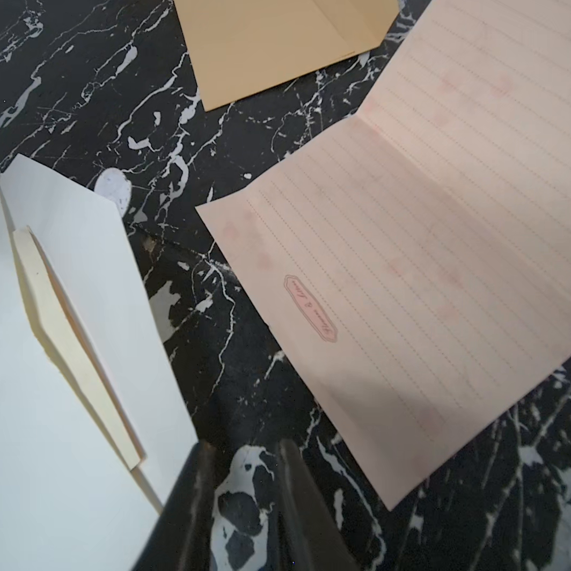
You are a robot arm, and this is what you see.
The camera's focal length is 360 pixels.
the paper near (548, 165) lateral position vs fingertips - 12 cm right.
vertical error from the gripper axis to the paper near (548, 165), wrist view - 5 cm up.
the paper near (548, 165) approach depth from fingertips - 8 cm.
